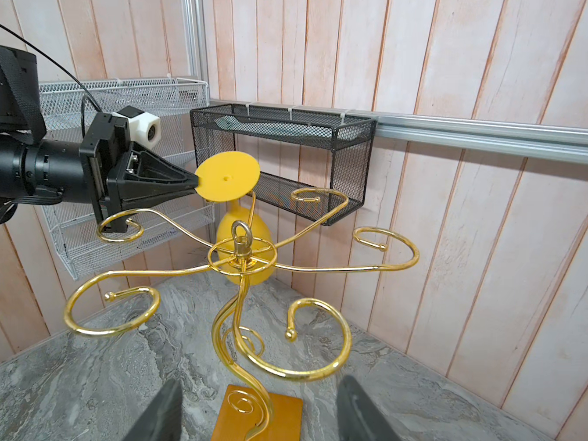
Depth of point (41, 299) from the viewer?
It's about 57.8 cm away.
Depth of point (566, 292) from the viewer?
It's about 43.1 cm away.
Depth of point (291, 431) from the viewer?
It's about 41.5 cm away.
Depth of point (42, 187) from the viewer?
It's about 24.9 cm away.
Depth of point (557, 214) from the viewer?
It's about 41.7 cm away.
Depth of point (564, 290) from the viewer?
It's about 43.2 cm away.
